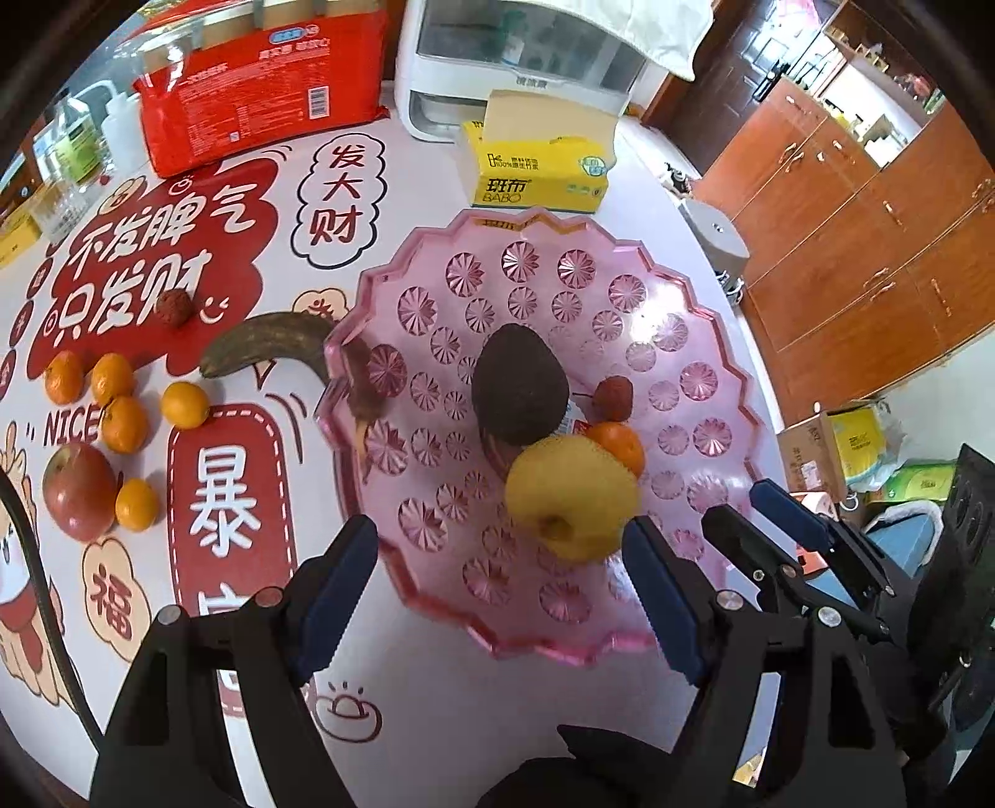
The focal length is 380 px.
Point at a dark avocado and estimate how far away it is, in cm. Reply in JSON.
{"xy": [518, 385], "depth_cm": 20.4}
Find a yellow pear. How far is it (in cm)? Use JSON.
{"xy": [571, 498], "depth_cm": 17.3}
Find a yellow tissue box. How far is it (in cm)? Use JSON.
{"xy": [538, 165], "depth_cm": 28.4}
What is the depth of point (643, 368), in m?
0.27
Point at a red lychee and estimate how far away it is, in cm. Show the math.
Position in the image: (614, 398)
Opposite edges: (592, 397), (632, 400)
Size in the image = sqrt((632 - 592)**2 + (400 - 397)**2) = 40 px
True size ~ 2.7 cm
Depth = focal length * true size / size in the image = 380 * 2.7 / 40 = 25.6 cm
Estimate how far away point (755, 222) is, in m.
1.32
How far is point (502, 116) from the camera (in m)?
0.27
